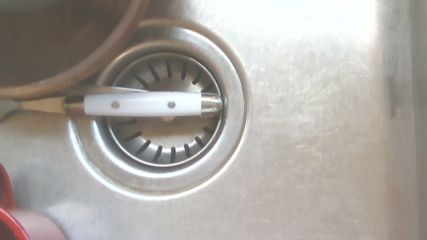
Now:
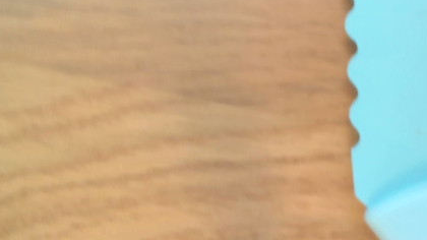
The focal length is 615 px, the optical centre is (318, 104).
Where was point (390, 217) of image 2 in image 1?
out of view
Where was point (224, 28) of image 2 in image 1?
out of view
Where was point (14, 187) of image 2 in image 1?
out of view
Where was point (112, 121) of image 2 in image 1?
out of view
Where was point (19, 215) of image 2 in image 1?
out of view
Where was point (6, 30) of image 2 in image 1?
out of view
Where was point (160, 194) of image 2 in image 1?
out of view
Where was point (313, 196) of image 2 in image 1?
out of view
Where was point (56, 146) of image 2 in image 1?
out of view
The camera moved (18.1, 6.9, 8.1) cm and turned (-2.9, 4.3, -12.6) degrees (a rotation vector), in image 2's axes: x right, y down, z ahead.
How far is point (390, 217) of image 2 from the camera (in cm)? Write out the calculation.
Match in image 1: out of view, so can't triangulate
Depth ~ 13.5 cm
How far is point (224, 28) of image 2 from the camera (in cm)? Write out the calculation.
Match in image 1: out of view, so can't triangulate
Depth ~ 14.1 cm
